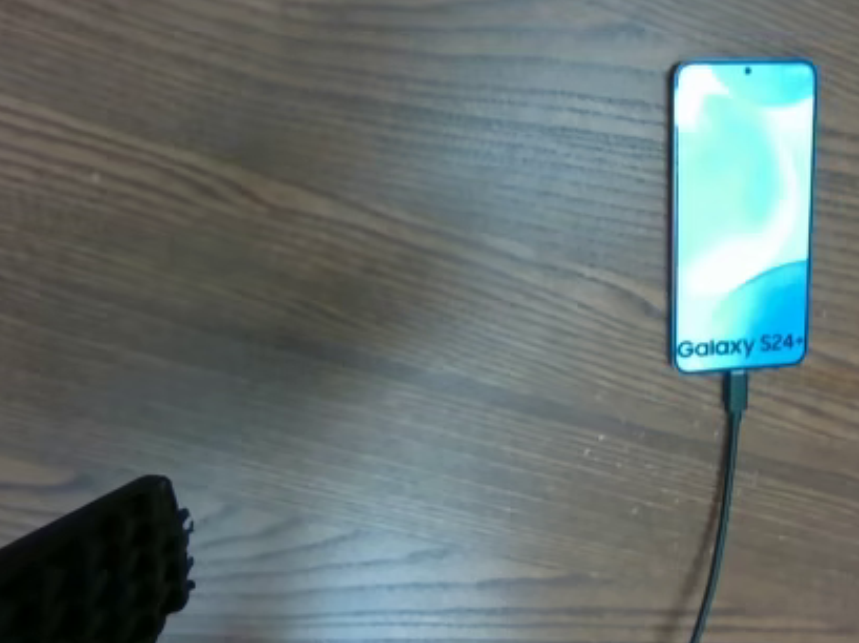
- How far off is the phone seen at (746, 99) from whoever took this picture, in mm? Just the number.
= 335
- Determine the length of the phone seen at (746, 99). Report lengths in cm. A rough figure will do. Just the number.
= 16
